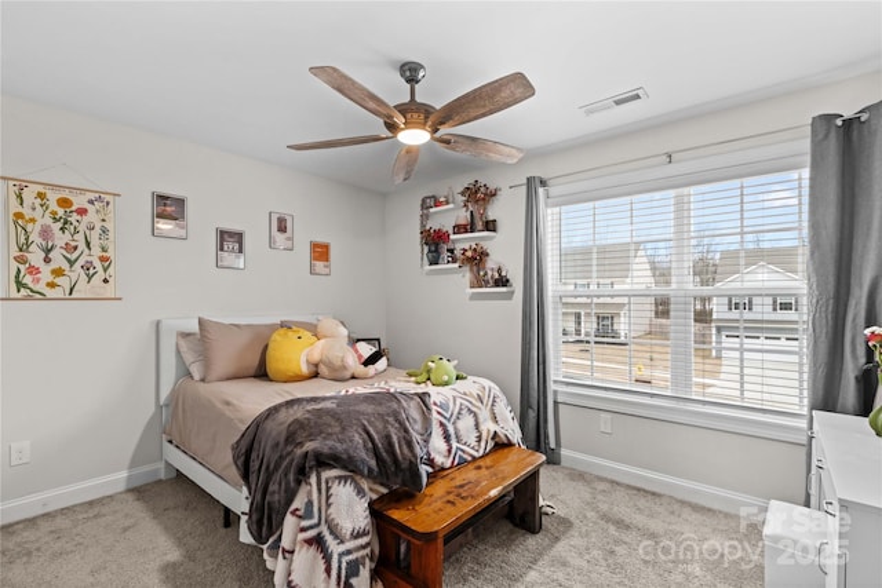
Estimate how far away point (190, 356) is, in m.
2.904
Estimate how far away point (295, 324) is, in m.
3.402
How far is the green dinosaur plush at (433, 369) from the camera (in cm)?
263.9
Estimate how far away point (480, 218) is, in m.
3.611
